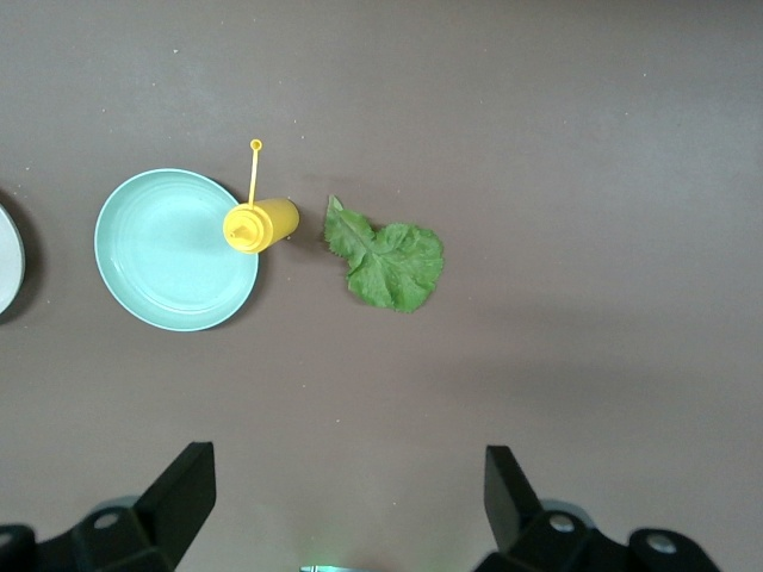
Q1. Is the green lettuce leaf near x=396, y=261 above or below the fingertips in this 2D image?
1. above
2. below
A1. 1

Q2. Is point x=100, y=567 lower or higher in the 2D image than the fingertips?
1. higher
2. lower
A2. 2

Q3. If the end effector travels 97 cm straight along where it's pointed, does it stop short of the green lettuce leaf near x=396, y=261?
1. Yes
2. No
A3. 2

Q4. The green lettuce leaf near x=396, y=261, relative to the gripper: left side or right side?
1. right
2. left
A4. 1

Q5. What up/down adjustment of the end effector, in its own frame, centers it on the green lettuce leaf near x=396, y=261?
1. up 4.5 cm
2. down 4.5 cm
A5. 1

